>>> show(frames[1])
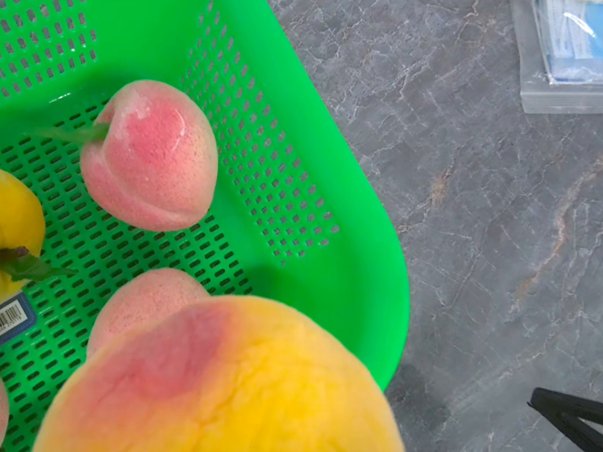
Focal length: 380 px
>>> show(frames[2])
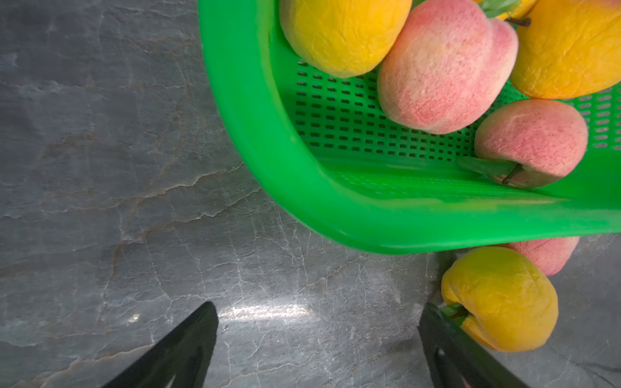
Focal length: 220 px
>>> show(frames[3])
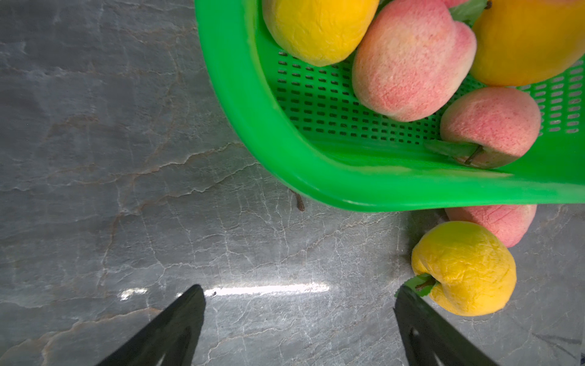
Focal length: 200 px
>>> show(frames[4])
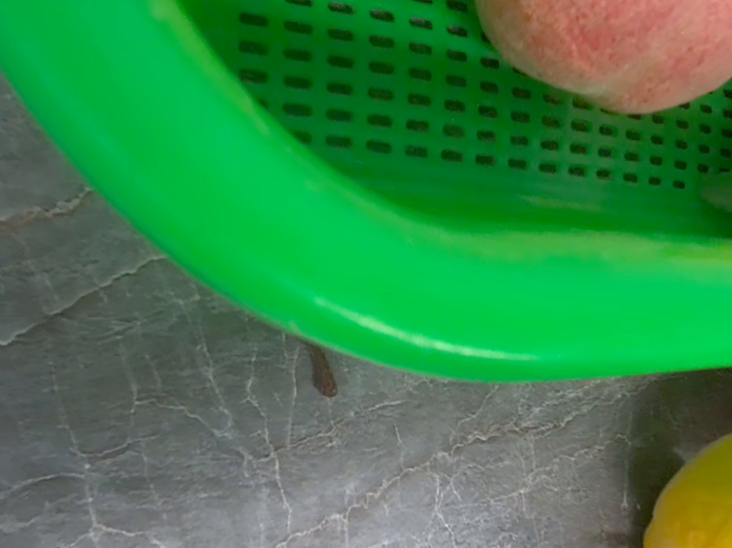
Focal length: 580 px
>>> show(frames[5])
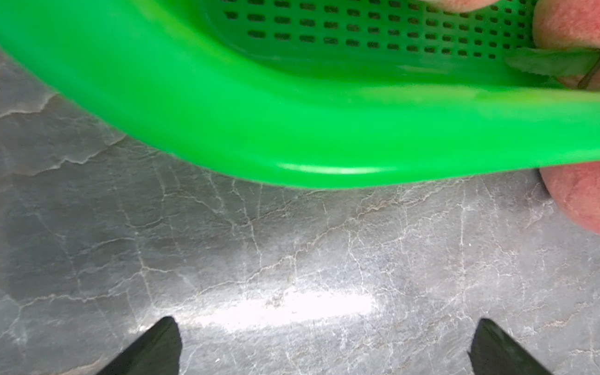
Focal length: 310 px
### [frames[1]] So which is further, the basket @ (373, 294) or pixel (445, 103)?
Pixel (445, 103).

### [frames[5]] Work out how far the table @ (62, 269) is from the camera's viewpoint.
About 126 mm.

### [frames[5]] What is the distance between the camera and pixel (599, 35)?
About 137 mm.

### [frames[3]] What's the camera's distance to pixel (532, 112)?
About 171 mm.

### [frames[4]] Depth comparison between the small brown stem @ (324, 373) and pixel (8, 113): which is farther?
The small brown stem @ (324, 373).

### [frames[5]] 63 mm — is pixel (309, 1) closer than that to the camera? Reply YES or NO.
NO.

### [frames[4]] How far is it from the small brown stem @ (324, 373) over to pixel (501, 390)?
About 60 mm.

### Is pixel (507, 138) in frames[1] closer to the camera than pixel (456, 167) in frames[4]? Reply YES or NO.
NO.

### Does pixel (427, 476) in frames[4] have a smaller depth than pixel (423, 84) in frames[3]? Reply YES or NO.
NO.

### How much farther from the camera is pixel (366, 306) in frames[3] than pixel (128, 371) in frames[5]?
119 mm.

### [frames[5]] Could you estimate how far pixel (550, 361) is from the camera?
About 229 mm.

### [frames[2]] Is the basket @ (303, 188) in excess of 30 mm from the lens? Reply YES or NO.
YES.

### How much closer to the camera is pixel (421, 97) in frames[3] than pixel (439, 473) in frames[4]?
32 mm.

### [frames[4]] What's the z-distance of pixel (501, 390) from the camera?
About 181 mm.

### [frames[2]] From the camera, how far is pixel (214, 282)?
About 140 mm.

